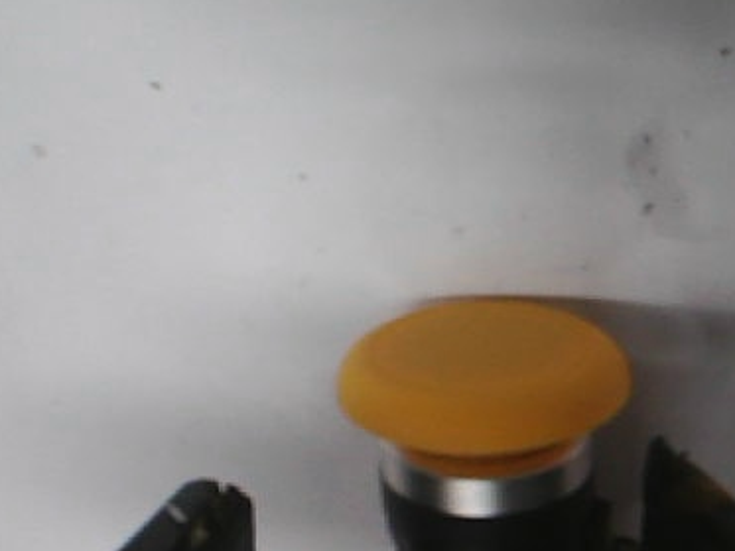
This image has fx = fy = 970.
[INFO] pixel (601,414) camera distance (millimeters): 117
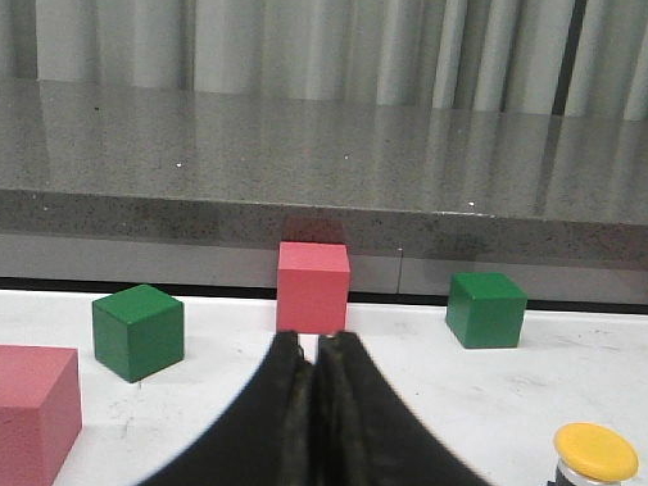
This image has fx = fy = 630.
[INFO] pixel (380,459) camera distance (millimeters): 76
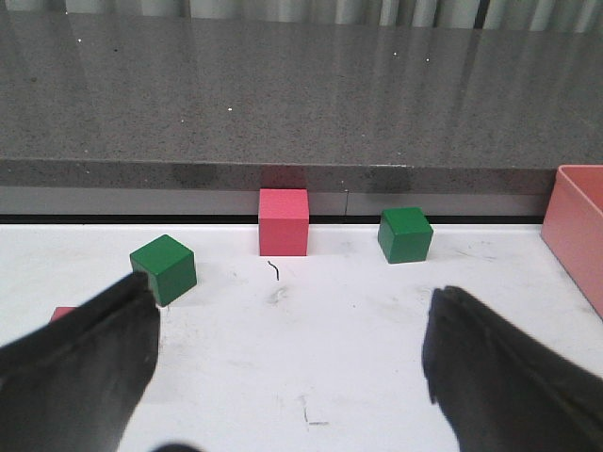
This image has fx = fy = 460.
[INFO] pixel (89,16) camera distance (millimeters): 1038
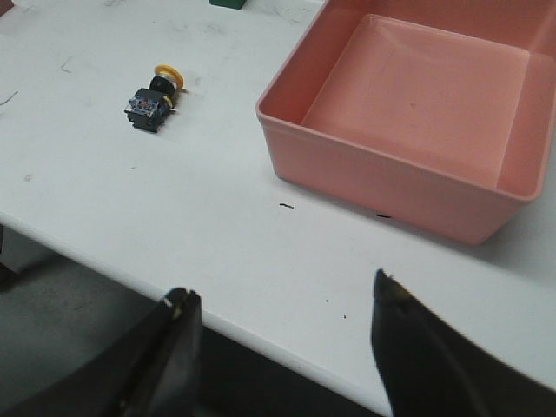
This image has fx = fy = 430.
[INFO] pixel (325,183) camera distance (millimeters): 424
